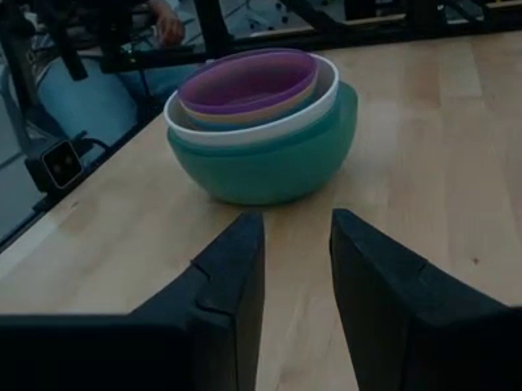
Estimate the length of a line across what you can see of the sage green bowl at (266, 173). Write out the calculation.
Physical size ≈ 13.8 cm
Opposite edges: (192, 176), (354, 131)
Apparent size = sqrt((354 - 192)^2 + (176 - 131)^2) = 168 px
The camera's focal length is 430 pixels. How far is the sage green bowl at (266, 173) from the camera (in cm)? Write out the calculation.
Distance from the camera = focal length * physical size / apparent size = 430 * 13.8 / 168 = 35.3 cm
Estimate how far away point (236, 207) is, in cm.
37.3
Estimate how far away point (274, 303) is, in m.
0.27
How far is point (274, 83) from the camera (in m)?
0.41
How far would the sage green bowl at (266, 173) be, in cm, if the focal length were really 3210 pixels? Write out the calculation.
Distance from the camera = focal length * physical size / apparent size = 3210 * 13.8 / 168 = 263.7 cm
